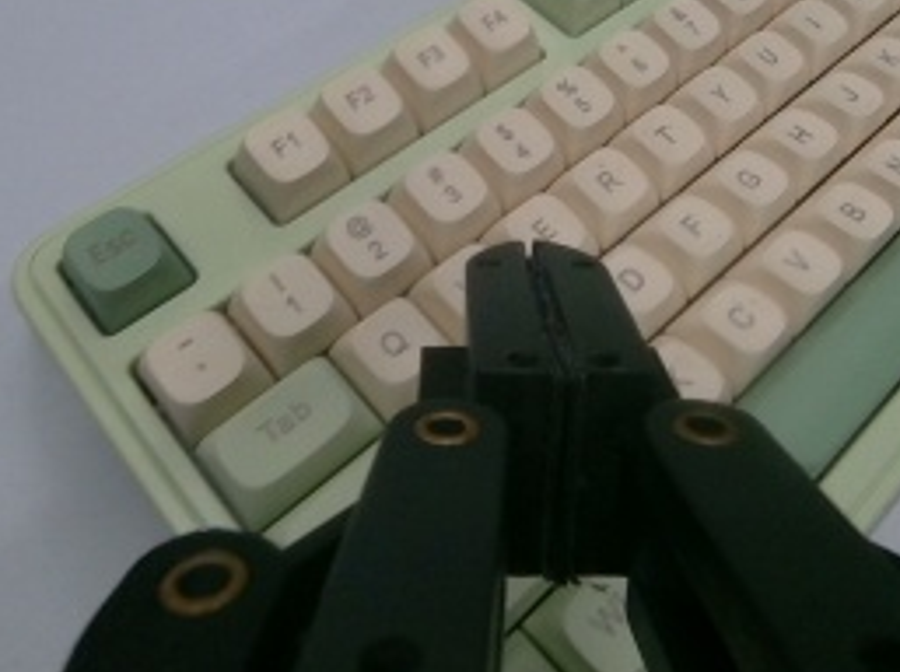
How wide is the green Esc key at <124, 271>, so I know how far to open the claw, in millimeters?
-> 18 millimeters
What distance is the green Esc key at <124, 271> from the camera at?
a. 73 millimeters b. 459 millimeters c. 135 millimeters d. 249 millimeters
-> c. 135 millimeters
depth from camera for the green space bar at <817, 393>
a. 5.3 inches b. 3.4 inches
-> a. 5.3 inches
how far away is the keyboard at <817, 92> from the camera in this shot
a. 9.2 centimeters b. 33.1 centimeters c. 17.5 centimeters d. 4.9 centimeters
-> c. 17.5 centimeters
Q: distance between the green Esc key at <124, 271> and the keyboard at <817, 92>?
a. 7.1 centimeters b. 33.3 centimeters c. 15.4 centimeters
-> c. 15.4 centimeters
